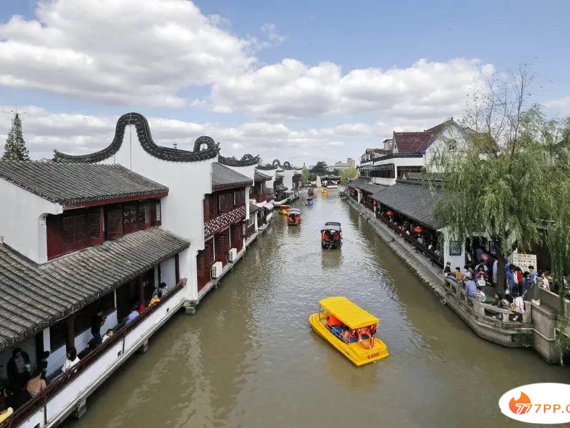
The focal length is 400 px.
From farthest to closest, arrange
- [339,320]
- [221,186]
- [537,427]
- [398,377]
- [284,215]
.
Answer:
[284,215] > [221,186] > [339,320] > [398,377] > [537,427]

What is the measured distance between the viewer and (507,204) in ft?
47.3

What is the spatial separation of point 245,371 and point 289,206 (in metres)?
55.3

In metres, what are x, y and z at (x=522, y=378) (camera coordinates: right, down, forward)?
(7.06, 4.88, 11.90)

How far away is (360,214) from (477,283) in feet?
132

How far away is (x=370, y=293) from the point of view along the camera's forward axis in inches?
812

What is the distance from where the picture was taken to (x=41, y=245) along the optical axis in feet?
34.1

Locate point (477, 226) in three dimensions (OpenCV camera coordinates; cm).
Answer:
(746, 50, 1551)

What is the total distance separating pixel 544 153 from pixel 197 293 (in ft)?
48.6

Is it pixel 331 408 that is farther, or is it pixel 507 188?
pixel 507 188

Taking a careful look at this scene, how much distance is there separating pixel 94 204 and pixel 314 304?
10.9m

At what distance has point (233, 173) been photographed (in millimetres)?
29270

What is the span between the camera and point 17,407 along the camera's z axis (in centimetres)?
889

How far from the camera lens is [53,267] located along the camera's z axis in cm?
1051

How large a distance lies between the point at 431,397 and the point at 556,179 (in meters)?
8.59

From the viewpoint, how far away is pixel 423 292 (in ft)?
67.1

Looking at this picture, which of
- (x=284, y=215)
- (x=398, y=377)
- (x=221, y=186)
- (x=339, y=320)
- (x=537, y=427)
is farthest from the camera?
(x=284, y=215)

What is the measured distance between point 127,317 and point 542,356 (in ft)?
44.6

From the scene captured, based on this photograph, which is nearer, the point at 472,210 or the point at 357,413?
the point at 357,413

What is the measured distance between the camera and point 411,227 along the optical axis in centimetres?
2961

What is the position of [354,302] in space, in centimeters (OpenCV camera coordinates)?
(337, 426, 1934)

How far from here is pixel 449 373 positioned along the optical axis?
40.5ft

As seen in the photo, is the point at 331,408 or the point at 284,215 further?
the point at 284,215
